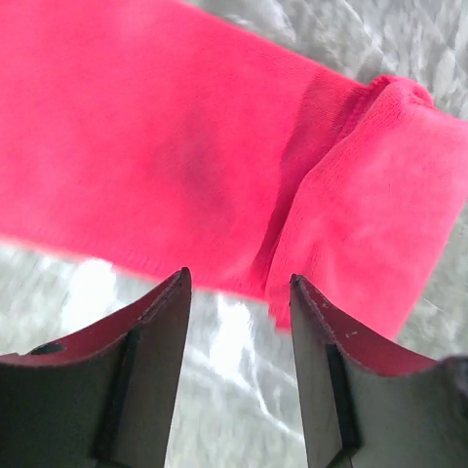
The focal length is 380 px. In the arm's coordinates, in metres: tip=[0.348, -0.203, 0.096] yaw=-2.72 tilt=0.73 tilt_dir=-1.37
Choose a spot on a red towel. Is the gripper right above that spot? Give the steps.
Red towel: at (142, 136)
Spot straight below the gripper: (222, 246)
Gap right in the picture ~ -0.042 m
Gap up in the picture ~ 0.060 m
Picture right, in the arm's axes = (cos(yaw), sin(yaw)) = (cos(-2.72), sin(-2.72)) = (-0.912, -0.409)
Picture up, in the arm's axes = (-sin(yaw), cos(yaw)) = (0.409, -0.912)
Move = gap right * picture right + gap up * picture up = -0.042 * (-0.912, -0.409) + 0.060 * (0.409, -0.912) = (0.063, -0.038) m
Target = tip + move = (0.348, -0.203) + (0.063, -0.038) = (0.411, -0.241) m
Length of the move = sqrt(0.063**2 + (-0.038)**2) = 0.074 m
Lined up (within 0.02 m)? 0.074 >= 0.02, so no
